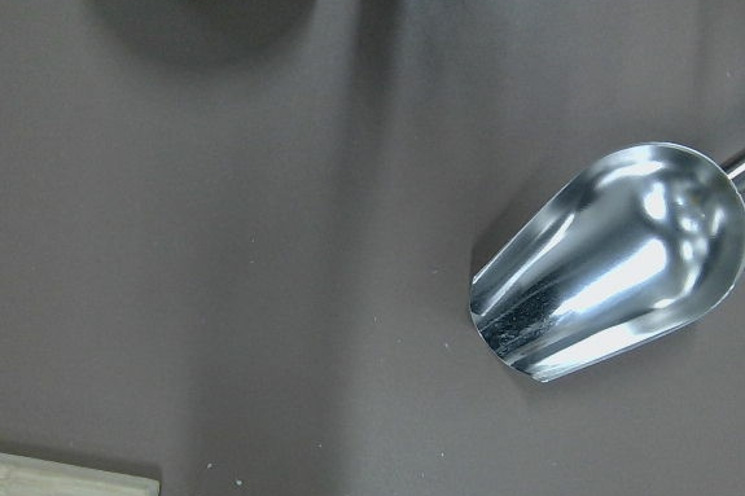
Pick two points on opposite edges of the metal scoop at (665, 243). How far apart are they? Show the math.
Actual size ≈ 9.6 cm
Edge pixels: (627, 150), (696, 319)
Size in pixels = √((696 − 627)² + (319 − 150)²) = 183 px
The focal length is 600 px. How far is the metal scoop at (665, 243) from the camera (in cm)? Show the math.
Distance from the camera = focal length × actual size ÷ size in pixels = 600 × 9.6 ÷ 183 = 31.5 cm
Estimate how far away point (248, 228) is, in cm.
34.4
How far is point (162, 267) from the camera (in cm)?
34.4
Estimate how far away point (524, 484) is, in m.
0.348
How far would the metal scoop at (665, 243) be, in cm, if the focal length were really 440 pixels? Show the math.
Distance from the camera = focal length × actual size ÷ size in pixels = 440 × 9.6 ÷ 183 = 23.1 cm
